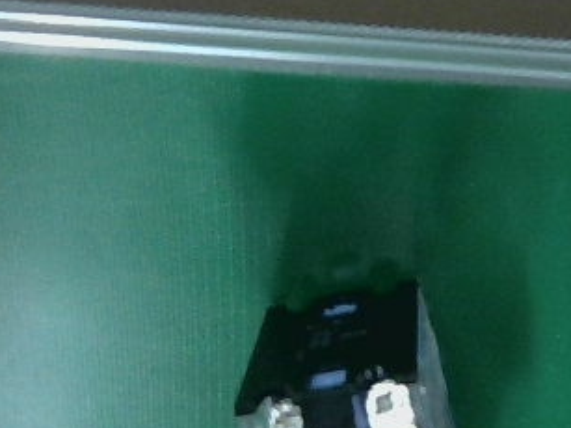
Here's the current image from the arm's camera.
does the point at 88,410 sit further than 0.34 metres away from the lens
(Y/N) N.
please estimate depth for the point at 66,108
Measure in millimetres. 149 millimetres.
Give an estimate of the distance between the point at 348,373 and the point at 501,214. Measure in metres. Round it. 0.04 metres.
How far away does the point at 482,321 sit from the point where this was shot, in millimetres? 158 millimetres.
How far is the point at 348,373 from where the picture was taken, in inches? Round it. 6 inches.
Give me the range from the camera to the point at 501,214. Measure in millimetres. 148 millimetres.
